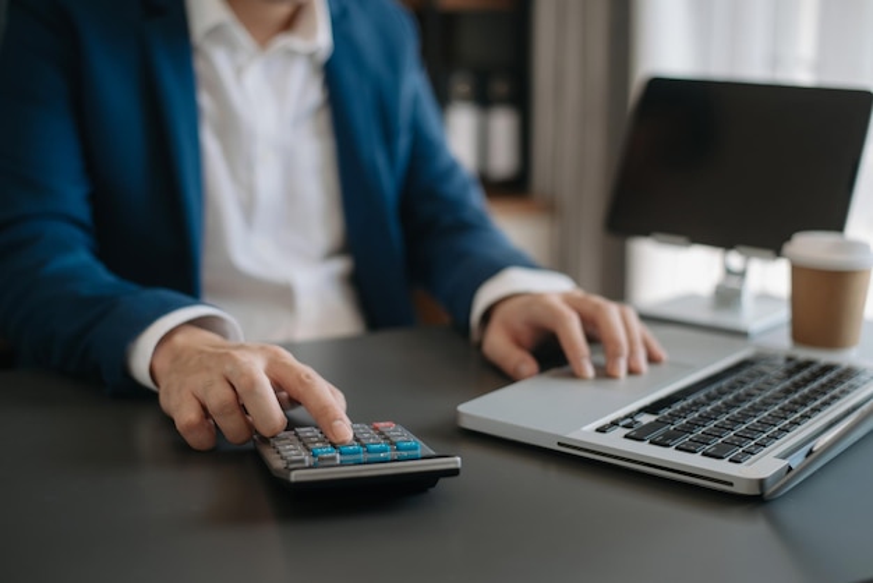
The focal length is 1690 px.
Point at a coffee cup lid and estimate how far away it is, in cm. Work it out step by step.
Location: (827, 251)
Opposite edges: (783, 246), (872, 255)
Size in pixels = √((872 − 783)² + (255 − 246)²) = 89 px
Real size ≈ 8.0 cm
Depth = focal length × real size ÷ size in pixels = 1690 × 8.0 ÷ 89 = 151.9 cm
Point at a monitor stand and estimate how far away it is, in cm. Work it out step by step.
Location: (724, 306)
Opposite edges: (636, 307), (787, 304)
Size in pixels = √((787 − 636)² + (307 − 304)²) = 151 px
Real size ≈ 14.7 cm
Depth = focal length × real size ÷ size in pixels = 1690 × 14.7 ÷ 151 = 164.5 cm
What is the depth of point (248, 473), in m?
1.201
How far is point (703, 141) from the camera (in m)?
1.684
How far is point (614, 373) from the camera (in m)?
1.383
